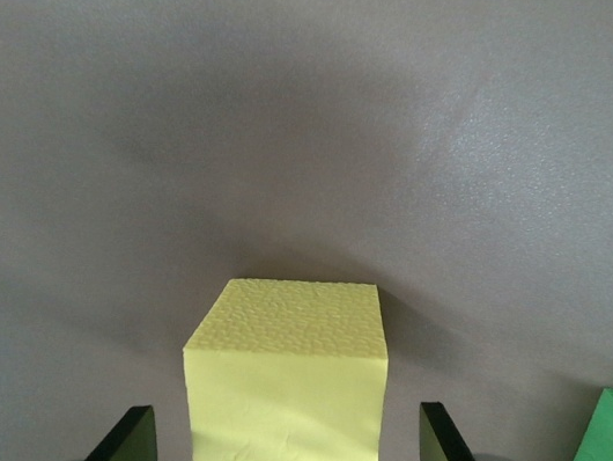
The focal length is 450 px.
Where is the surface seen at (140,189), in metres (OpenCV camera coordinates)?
(-0.066, -0.016, 0.181)

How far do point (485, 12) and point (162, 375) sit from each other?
0.194 metres

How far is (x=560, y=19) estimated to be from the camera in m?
0.150

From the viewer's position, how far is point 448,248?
0.567 ft

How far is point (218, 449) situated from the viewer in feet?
0.439

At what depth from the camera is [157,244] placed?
186 mm

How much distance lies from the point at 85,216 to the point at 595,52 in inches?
7.90

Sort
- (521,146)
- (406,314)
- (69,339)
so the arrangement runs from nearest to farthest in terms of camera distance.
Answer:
1. (521,146)
2. (406,314)
3. (69,339)

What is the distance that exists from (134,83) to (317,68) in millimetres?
69

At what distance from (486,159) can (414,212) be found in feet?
0.106

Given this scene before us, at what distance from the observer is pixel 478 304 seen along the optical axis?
0.177m

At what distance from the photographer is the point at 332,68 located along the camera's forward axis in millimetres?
162

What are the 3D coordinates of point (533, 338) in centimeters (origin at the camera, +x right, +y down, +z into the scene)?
(9.3, 4.4, 17.8)

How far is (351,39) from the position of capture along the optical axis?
15.9 centimetres

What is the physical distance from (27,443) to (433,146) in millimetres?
236

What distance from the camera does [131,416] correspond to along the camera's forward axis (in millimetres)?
138

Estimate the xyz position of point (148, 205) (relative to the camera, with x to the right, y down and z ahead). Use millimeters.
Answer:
(-64, -10, 182)

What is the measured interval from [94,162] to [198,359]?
98 mm

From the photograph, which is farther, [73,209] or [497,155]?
[73,209]

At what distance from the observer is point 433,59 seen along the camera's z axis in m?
0.158

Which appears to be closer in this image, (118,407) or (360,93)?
(360,93)

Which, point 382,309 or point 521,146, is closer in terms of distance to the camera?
point 521,146

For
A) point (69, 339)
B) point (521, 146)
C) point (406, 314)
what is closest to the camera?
point (521, 146)
